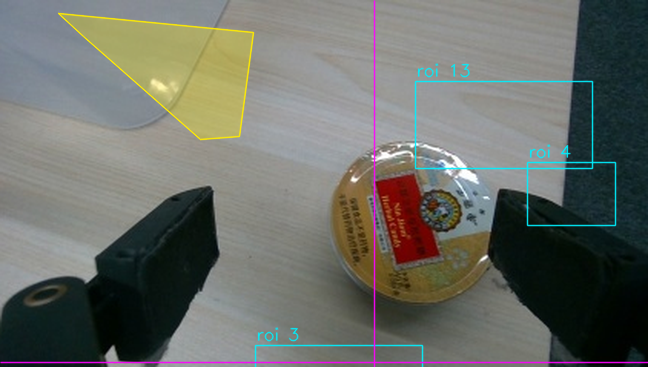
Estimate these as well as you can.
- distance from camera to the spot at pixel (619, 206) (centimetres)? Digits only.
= 76.2
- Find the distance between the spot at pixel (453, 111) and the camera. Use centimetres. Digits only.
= 18.4
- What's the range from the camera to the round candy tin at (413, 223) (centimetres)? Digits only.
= 13.9
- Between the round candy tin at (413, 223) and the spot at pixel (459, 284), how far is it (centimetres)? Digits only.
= 2.9
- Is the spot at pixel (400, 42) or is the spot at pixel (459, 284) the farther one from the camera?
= spot at pixel (400, 42)
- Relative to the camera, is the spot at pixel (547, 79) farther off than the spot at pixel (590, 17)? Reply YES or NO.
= NO
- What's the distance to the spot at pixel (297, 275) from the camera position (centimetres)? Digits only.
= 15.7
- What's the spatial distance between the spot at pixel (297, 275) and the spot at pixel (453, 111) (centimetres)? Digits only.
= 12.1
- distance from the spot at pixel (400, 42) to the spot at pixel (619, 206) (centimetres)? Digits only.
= 85.7
